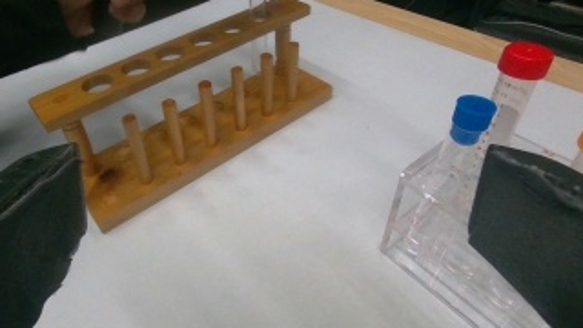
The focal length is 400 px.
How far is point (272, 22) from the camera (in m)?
0.334
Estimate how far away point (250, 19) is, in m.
0.339
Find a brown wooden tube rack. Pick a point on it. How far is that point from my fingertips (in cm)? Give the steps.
Where the fingertips would meet: pixel (267, 159), depth ~ 11.2 cm
Brown wooden tube rack: pixel (135, 172), depth ~ 30.6 cm
Forward = object depth - fingertip depth = 30.6 - 11.2 = 19.4 cm
Right of the fingertips ~ -8.6 cm
Down from the fingertips ~ 2.1 cm
Total distance = sqrt(forward**2 + right**2 + down**2) = sqrt(19.4**2 + (-8.6)**2 + 2.1**2) = 21.3 cm
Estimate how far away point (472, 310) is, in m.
0.222
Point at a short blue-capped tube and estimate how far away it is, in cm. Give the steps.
Pixel: (476, 108)
Edges: (463, 145), (479, 97)
Apparent size = sqrt((479 - 463)**2 + (145 - 97)**2) = 51 px
Physical size ~ 2.3 cm
Depth = focal length * physical size / apparent size = 400 * 2.3 / 51 = 18.0 cm
